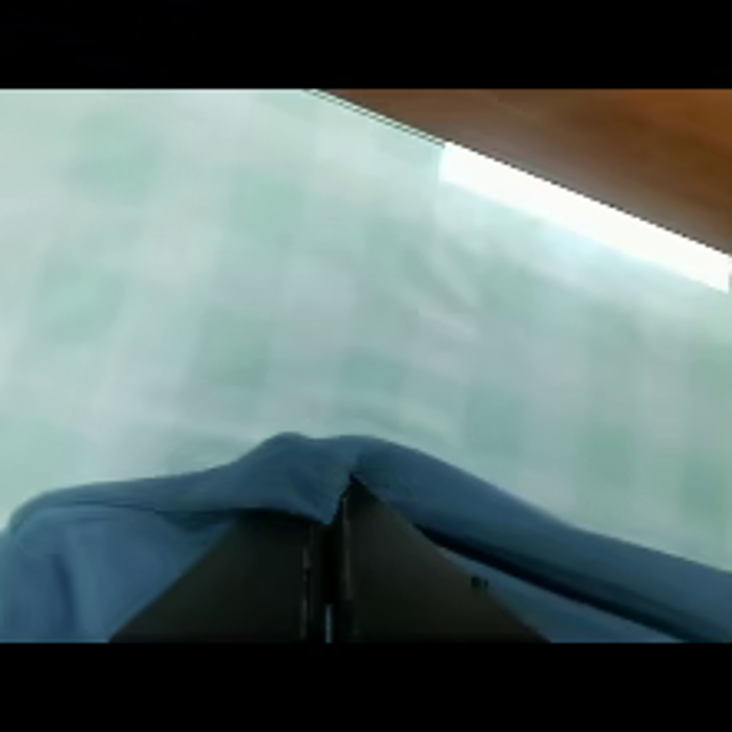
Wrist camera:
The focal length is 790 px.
Q: How far does pixel (456, 281) lie from the point of view of this shot?
[1] 458 millimeters
[2] 1002 millimeters
A: 1
Q: what is distance of pixel (133, 163) to the camera
[1] 401 millimeters
[2] 110 millimeters
[3] 210 millimeters
[4] 767 millimeters
A: 1
Q: what depth is pixel (166, 377) at
[1] 659 millimeters
[2] 386 millimeters
[3] 226 millimeters
[4] 132 millimeters
A: 2
Q: Pixel (31, 239) is it farther from camera than pixel (601, 275)?
[1] No
[2] Yes
A: 1
Q: Calculate the distance from pixel (133, 163) to pixel (31, 239).
[1] 112 millimeters
[2] 65 millimeters
[3] 38 millimeters
[4] 193 millimeters
A: 2
Q: depth from camera for pixel (723, 446)
[1] 338 millimeters
[2] 1143 millimeters
[3] 508 millimeters
[4] 762 millimeters
A: 3
Q: Please report the distance between the lens and pixel (74, 248).
[1] 381 millimeters
[2] 742 millimeters
[3] 196 millimeters
A: 1
